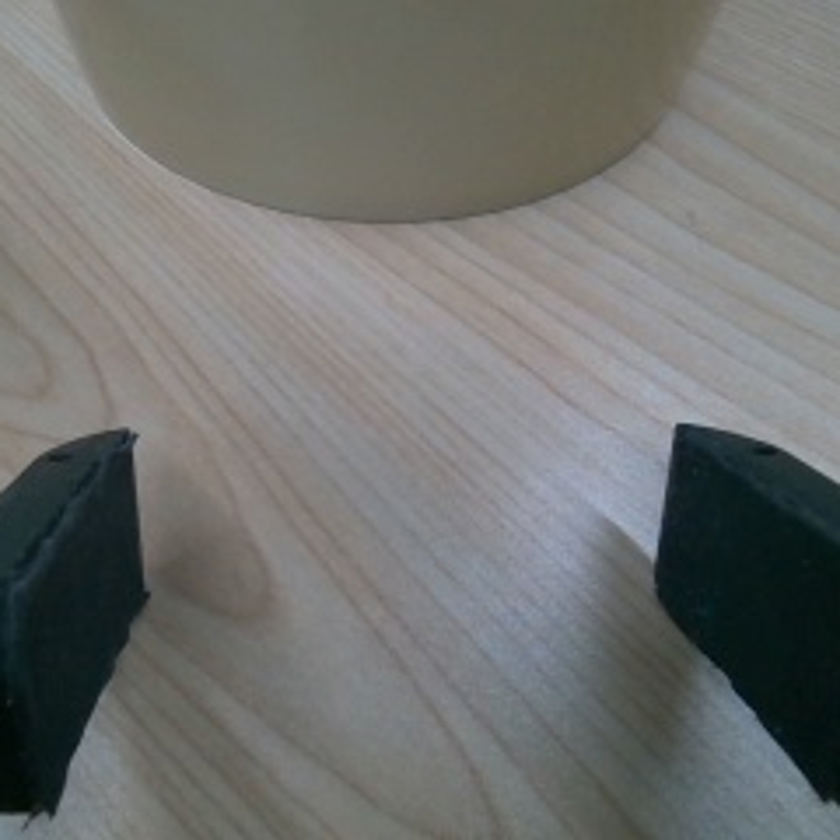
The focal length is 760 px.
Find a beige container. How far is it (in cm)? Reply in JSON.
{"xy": [348, 110], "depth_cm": 11.8}
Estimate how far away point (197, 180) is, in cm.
14.1
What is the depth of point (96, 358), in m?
0.123
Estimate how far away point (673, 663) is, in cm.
9.8
